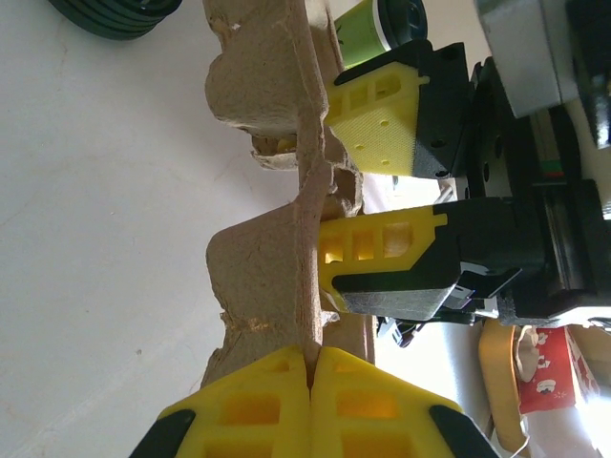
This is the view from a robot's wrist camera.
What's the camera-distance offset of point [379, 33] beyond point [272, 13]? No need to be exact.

Point [379, 33] is farther by 299 millimeters.

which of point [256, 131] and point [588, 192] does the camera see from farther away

Looks like point [256, 131].

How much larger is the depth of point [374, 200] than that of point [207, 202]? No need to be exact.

Just about 214 millimeters.

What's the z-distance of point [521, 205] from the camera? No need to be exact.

106 millimeters from the camera.

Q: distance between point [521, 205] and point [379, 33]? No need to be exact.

That's roughly 368 millimeters.

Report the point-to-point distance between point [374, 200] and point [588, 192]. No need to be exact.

About 462 millimeters, straight-line.

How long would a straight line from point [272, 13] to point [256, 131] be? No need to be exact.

Roughly 38 millimeters.

